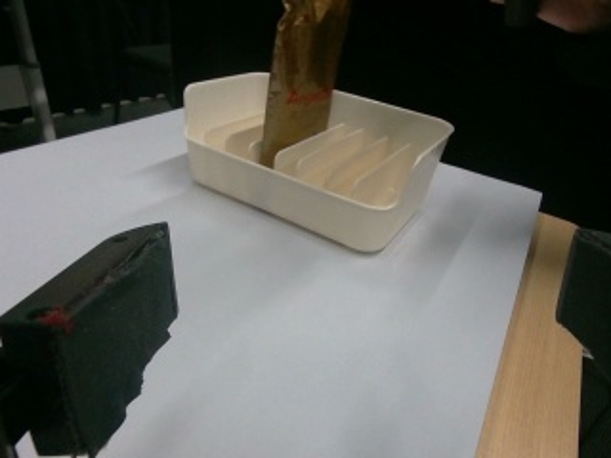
Ranking pixel x=235, y=157 and pixel x=554, y=344 by depth, the farther comes out as pixel x=235, y=157.
Of pixel x=518, y=155 and the packet at x=306, y=77, the one in front from the camera's view is the packet at x=306, y=77.
Measured point to point, the packet at x=306, y=77 and the tray at x=335, y=205 are 11.5 cm apart.
The distance from the camera to the tray at x=335, y=205 comes out to 33.3 cm.
